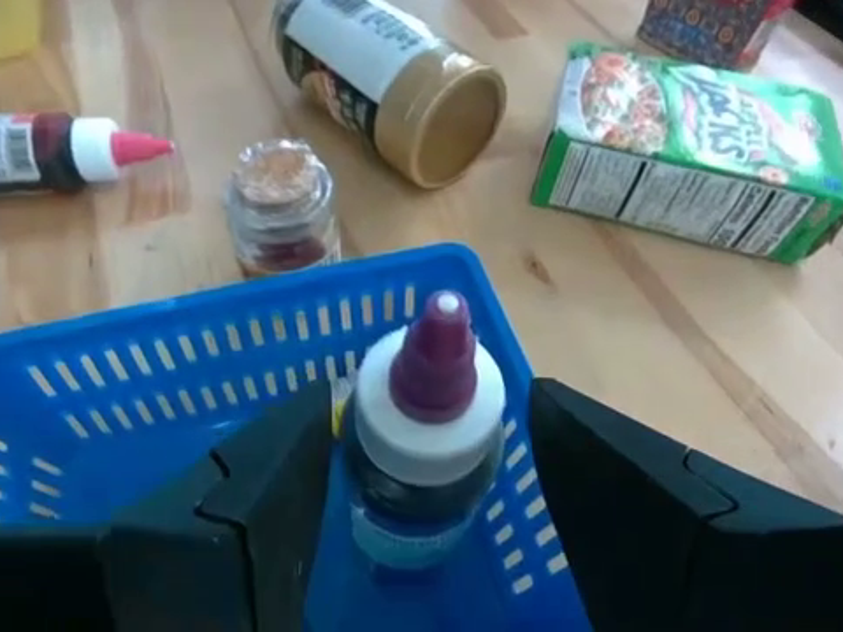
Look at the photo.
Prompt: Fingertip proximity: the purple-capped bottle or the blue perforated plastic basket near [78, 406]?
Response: purple-capped bottle

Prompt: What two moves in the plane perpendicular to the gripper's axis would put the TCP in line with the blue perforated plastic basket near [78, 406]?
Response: left by 4.2 inches, down by 1.2 inches

